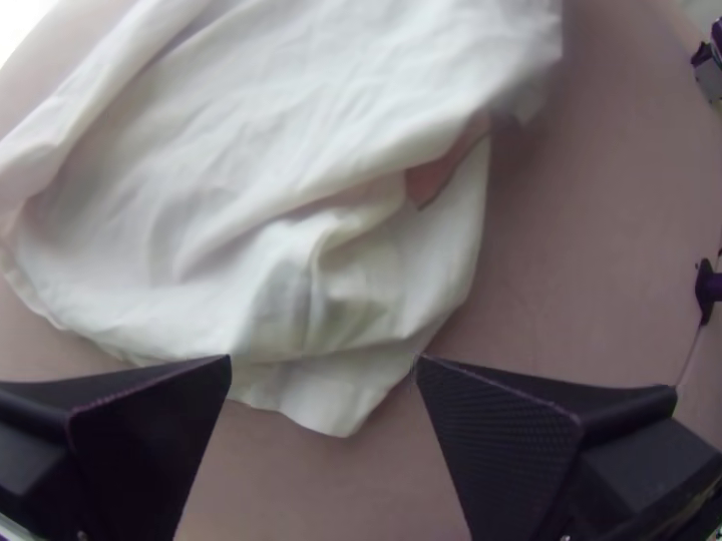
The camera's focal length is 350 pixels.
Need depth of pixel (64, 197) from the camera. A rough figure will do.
Pixel (64, 197) appears at a camera distance of 173 mm.
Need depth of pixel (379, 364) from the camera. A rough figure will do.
Pixel (379, 364) appears at a camera distance of 162 mm.
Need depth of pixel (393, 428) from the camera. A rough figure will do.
Pixel (393, 428) appears at a camera distance of 188 mm.
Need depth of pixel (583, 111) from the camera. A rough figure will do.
Pixel (583, 111) appears at a camera distance of 213 mm.
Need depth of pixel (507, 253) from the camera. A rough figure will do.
Pixel (507, 253) appears at a camera distance of 199 mm.
